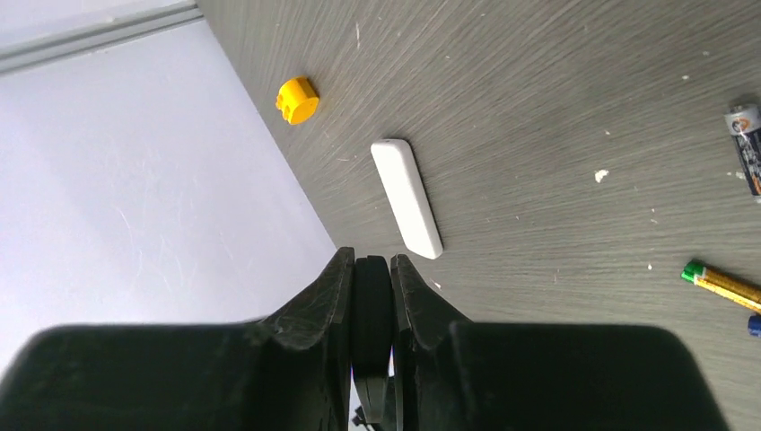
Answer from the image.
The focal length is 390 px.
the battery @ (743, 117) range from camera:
15.6 cm
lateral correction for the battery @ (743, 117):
15.0 cm to the right
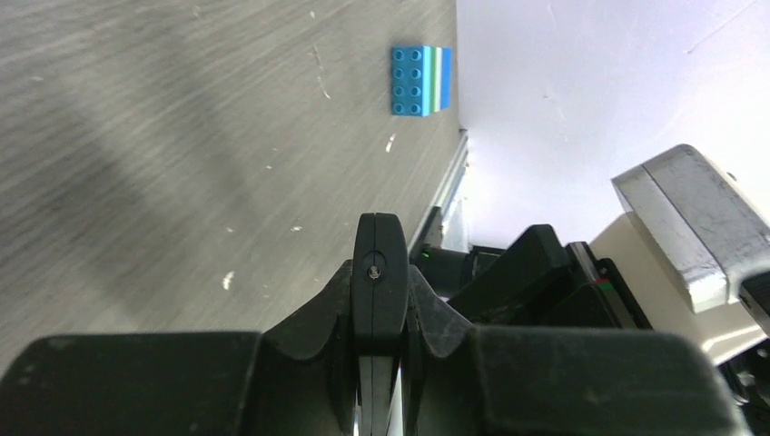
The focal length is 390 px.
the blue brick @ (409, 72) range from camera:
37.0 cm
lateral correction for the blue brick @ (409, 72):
2.7 cm to the right
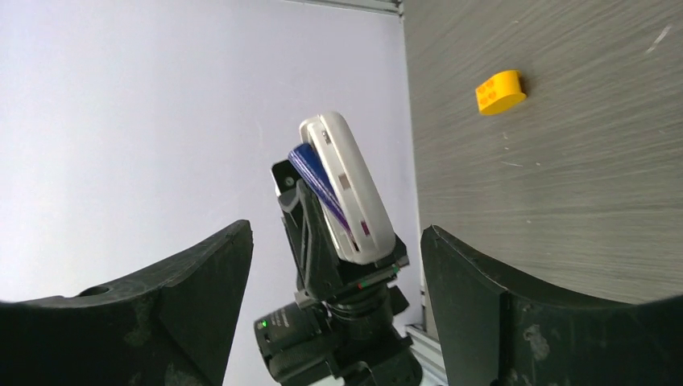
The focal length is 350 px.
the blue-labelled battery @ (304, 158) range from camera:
12.9 cm
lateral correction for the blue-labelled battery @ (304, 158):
1.1 cm to the left
